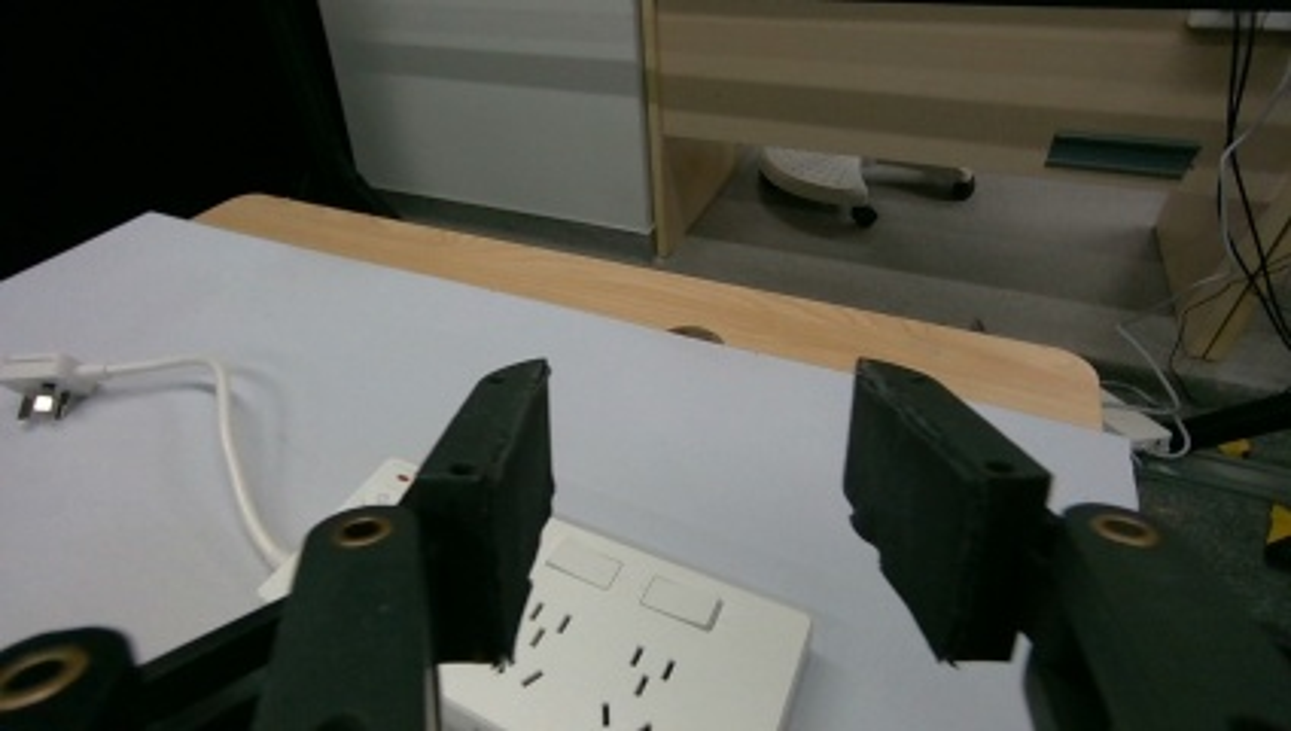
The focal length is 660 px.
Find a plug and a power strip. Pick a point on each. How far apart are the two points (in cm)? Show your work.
Plug: at (50, 379), depth ≈ 39.2 cm
Power strip: at (656, 650), depth ≈ 24.4 cm
Gap in the image plane ≈ 37.1 cm
Depth gap = 39.2 - 24.4 = 14.8 cm
Total distance = sqrt(gap in the image plane^2 + depth gap^2) = sqrt(37.1^2 + 14.8^2) = 39.9 cm
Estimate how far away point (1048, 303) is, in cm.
149.3
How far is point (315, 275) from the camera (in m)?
0.52
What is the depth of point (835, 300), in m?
1.55
